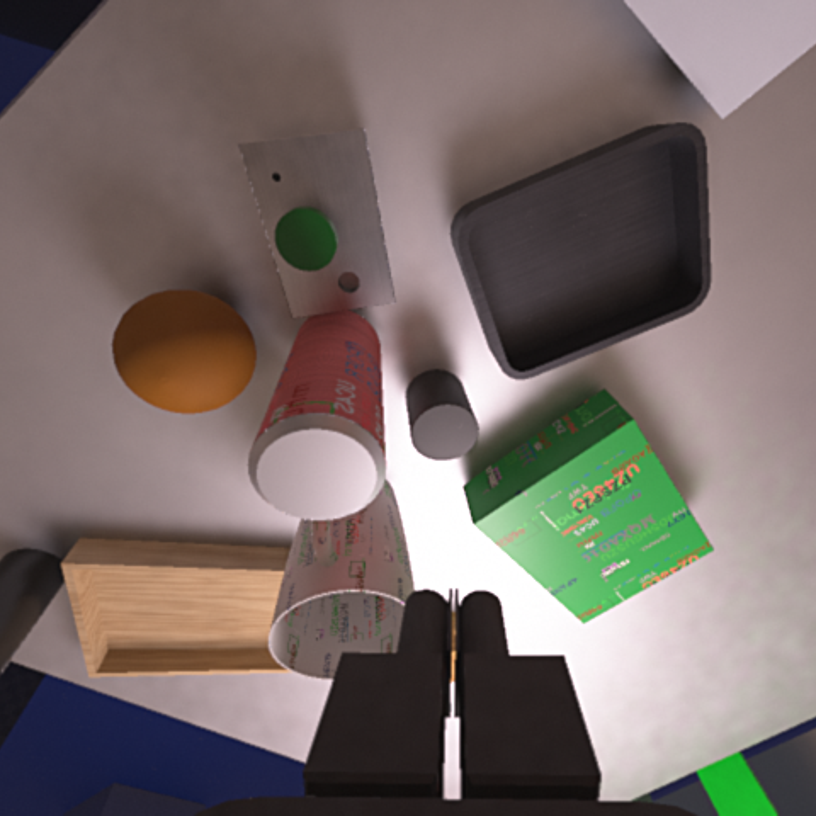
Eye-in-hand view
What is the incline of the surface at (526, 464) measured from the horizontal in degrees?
roughly 90°

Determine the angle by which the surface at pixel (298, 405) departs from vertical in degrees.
roughly 0°

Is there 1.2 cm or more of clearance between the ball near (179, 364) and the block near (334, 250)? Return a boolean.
true

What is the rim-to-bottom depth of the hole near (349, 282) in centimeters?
roughly 0.9 cm

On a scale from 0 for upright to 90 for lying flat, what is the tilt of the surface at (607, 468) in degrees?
roughly 90°

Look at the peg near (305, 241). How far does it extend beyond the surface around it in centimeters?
roughly 1.1 cm

